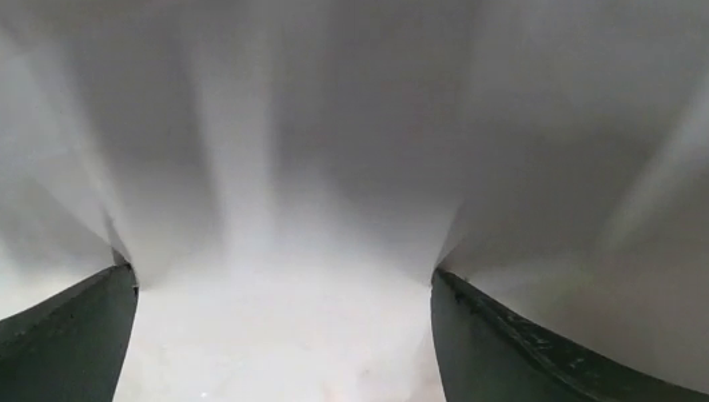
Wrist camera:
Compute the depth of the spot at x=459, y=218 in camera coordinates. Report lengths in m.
0.137 meters.
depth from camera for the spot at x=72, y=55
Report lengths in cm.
9.3 centimeters.
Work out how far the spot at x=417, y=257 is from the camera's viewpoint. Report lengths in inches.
5.8 inches.
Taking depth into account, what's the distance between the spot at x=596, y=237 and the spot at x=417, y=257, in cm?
4.3 centimeters.
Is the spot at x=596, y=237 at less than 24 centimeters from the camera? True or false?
True.
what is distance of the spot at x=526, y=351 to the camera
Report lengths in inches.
3.6 inches.
